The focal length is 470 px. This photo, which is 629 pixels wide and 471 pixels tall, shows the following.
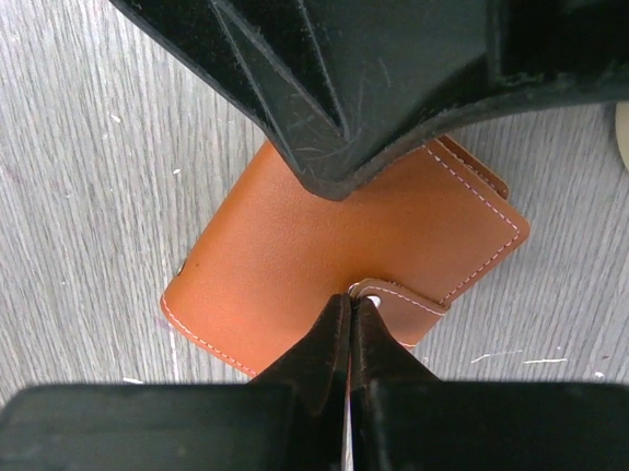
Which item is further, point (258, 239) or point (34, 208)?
point (34, 208)

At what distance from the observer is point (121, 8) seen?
0.077 metres

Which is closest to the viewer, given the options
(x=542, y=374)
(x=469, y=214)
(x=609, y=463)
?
(x=609, y=463)

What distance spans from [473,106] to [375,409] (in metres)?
0.042

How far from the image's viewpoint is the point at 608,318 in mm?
171

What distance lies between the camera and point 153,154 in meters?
0.158

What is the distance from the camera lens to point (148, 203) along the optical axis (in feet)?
0.546

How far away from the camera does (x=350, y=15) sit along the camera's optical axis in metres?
0.069

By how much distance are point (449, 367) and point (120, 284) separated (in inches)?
5.18

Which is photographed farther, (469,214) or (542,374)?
(542,374)

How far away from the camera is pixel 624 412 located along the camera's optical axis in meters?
0.030

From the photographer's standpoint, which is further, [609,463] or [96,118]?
[96,118]

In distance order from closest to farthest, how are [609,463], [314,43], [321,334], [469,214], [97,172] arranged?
[609,463], [314,43], [321,334], [469,214], [97,172]

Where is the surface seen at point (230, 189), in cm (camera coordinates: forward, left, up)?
(16.1, 2.8, 1.5)

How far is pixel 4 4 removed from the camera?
5.60 inches

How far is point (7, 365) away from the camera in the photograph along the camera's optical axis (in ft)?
0.675

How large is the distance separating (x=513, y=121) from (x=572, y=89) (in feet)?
0.347

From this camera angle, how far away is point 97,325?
0.629ft

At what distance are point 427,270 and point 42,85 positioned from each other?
13.1 cm

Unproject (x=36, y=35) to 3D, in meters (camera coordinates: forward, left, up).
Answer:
(0.145, 0.080, 0.058)

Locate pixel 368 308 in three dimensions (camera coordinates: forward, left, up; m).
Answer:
(0.129, -0.015, -0.020)

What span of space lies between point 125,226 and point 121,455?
150mm
